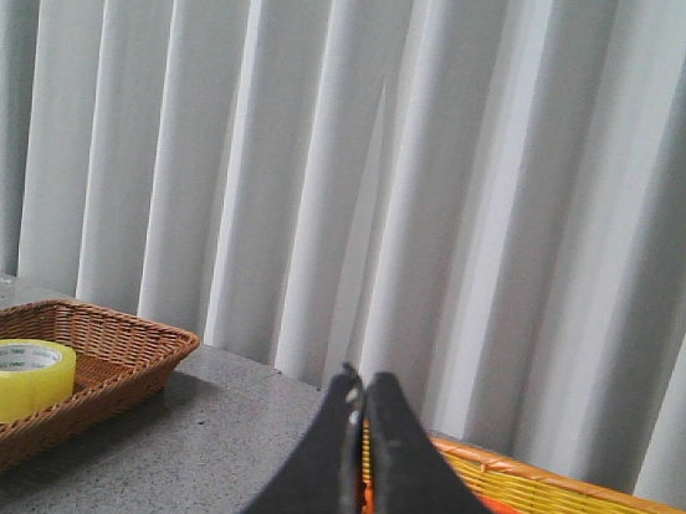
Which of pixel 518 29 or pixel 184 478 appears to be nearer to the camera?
pixel 184 478

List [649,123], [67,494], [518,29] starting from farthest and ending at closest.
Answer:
[518,29], [649,123], [67,494]

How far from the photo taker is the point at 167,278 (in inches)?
38.45

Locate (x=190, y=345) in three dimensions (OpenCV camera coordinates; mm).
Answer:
(-185, 108, 749)

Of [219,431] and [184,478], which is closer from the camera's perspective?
[184,478]

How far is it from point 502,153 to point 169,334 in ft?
1.546

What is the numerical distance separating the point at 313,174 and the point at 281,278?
17.8cm

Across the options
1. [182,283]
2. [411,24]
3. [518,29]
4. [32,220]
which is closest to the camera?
[518,29]

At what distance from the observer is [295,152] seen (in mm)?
885

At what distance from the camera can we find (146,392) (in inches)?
28.08

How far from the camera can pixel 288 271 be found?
0.911 m

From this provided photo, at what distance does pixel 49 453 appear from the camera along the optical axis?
603 millimetres

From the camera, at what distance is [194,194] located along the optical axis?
949mm

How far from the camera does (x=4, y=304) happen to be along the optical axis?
37.92 inches

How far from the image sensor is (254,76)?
2.775 feet

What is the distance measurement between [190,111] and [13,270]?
0.497 m

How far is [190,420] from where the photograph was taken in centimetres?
70.9

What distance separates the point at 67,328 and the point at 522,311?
1.930 feet

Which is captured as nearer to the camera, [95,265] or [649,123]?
[649,123]

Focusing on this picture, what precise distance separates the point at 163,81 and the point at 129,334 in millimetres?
417

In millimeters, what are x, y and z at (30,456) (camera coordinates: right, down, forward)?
(-284, 181, 571)

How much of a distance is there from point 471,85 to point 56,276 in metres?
0.781

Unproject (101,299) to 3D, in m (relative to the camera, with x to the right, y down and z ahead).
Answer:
(-0.404, 0.071, 1.039)
